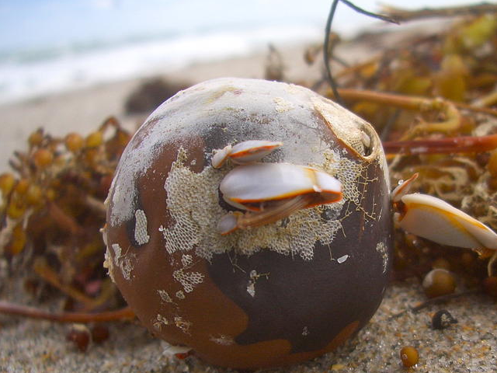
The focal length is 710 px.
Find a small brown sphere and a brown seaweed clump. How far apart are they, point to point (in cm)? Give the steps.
Small brown sphere: at (257, 259), depth: about 11.4 cm
Brown seaweed clump: at (60, 215), depth: about 15.9 cm
Offset in the image plane: about 4.9 cm
Depth offset = 15.9 - 11.4 = 4.5 cm
Distance = sqrt(offset in the image plane^2 + depth offset^2) = sqrt(4.9^2 + 4.5^2) = 6.7 cm
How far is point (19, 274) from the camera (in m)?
0.178
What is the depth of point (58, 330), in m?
0.161
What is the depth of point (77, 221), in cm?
16.6
